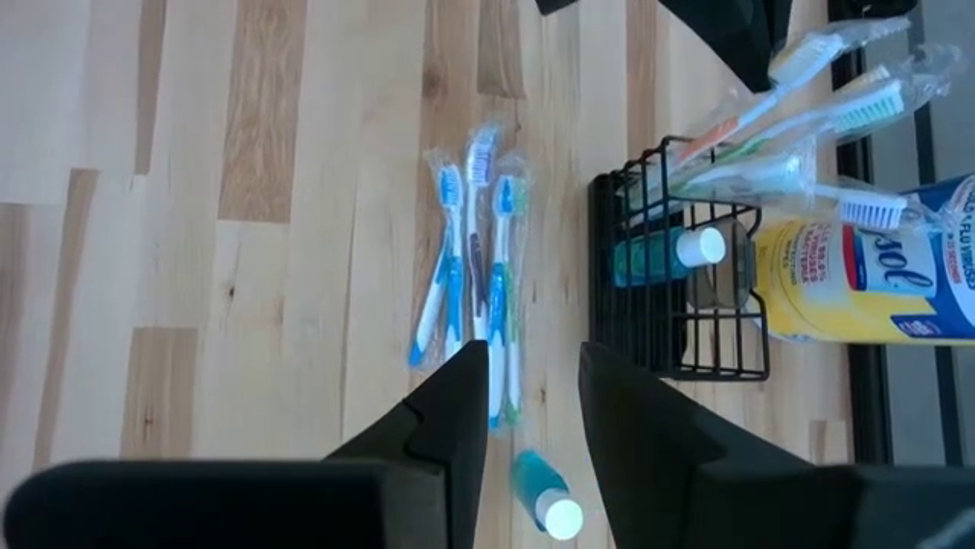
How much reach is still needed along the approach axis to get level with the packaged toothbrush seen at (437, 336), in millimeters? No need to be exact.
It's 219 millimetres.
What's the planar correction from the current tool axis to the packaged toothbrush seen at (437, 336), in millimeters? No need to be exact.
Go 46 millimetres to the left and 108 millimetres down.
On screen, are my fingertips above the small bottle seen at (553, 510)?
Yes.
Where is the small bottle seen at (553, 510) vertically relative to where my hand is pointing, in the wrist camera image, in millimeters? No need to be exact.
Estimate: 165 millimetres down.
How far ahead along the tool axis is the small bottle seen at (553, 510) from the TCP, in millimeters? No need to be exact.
That'd be 118 millimetres.
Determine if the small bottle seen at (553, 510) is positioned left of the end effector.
No.
